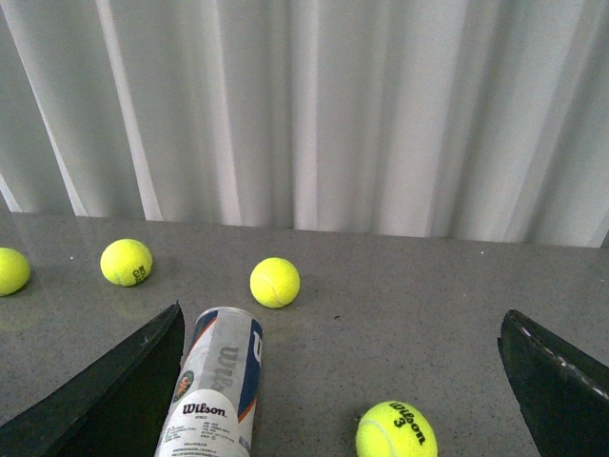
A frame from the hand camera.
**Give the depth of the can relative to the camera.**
about 12.0 inches

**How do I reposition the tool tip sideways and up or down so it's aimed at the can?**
3.3 inches left, then 8.3 inches down

